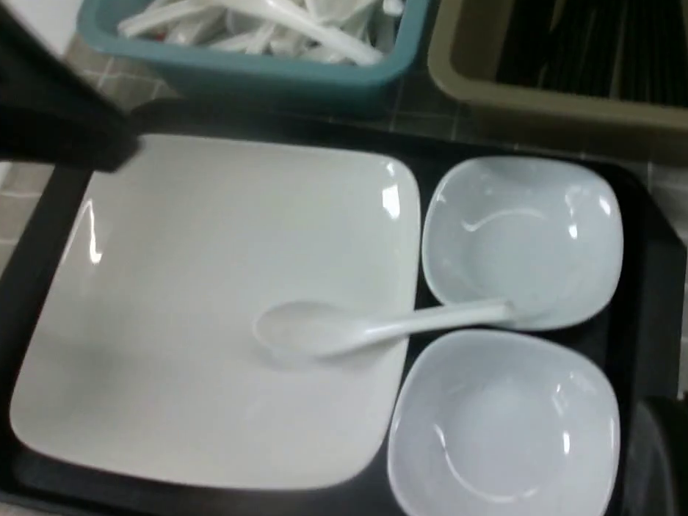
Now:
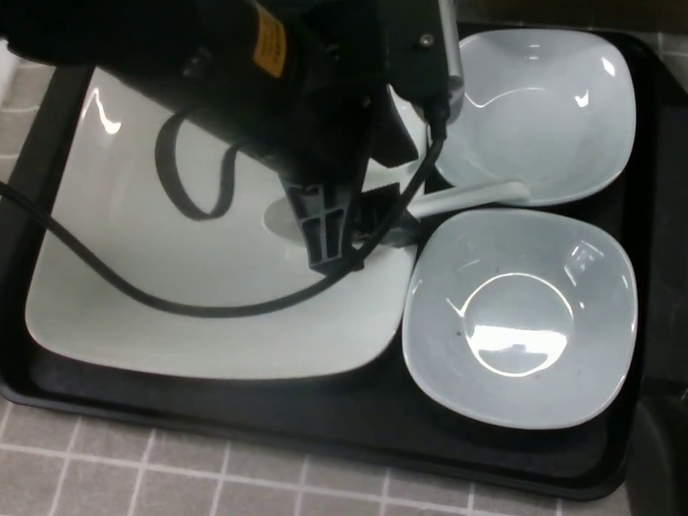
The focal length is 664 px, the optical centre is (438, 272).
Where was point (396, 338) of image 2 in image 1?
[382, 451]
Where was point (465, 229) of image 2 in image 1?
[454, 350]
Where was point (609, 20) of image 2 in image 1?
[601, 150]
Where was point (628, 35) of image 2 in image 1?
[618, 166]
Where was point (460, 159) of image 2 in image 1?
[451, 276]
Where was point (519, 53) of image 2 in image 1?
[513, 179]
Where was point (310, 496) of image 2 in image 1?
out of view
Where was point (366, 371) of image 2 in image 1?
[348, 486]
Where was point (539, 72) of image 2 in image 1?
[532, 194]
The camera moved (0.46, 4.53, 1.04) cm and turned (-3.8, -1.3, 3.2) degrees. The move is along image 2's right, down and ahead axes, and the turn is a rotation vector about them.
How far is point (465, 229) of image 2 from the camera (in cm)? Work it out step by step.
Match in image 1: (454, 350)
Lens distortion: small
Corrected for the turn = (454, 350) rotated by (3.8, 1.3, -3.2) degrees = (472, 304)
Parallax in y = 304 − 229 = 75 px
Pixels from centre = 304 − 272 = 32 px
Depth = (focal length × move down − pixels from centre × move ahead) / parallax = (664 × 4.53 − 32 × 1.04) / 75 = (3007.92 − 33.28) / 75 = 2974.64 / 75 = 39.7 cm
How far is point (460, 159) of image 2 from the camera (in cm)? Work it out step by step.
Match in image 1: (451, 276)
Lens distortion: small
Corrected for the turn = (451, 276) rotated by (3.8, 1.3, -3.2) degrees = (465, 231)
Parallax in y = 231 − 159 = 72 px
Pixels from centre = 231 − 272 = -41 px
Depth = (focal length × move down − pixels from centre × move ahead) / parallax = (664 × 4.53 − (-41) × 1.04) / 72 = (3007.92 − (-42.64)) / 72 = 3050.56 / 72 = 42.4 cm
